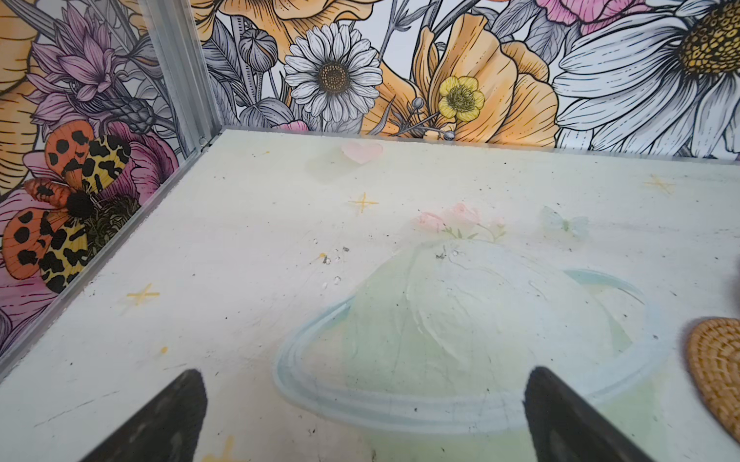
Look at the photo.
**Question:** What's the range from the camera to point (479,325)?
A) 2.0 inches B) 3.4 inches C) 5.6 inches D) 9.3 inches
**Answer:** D

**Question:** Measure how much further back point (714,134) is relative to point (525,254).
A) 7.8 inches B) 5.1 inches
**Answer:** B

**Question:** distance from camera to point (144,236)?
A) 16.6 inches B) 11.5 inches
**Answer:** B

